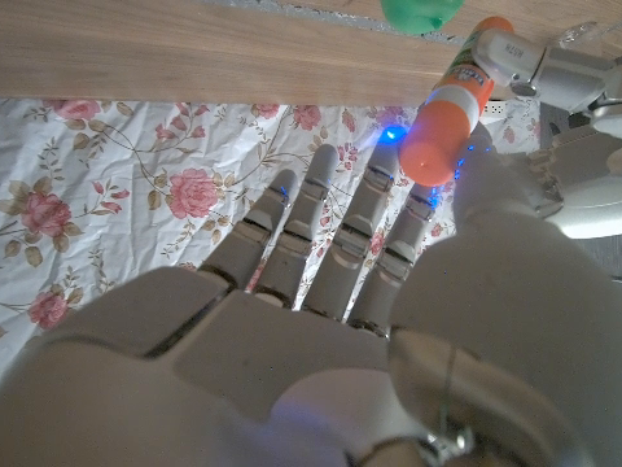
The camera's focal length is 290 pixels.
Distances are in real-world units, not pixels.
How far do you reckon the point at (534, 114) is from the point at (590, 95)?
0.979 meters
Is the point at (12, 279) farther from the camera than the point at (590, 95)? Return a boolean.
true
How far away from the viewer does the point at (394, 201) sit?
0.667 meters
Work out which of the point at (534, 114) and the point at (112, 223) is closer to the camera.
the point at (112, 223)
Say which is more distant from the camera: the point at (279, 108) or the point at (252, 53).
the point at (279, 108)
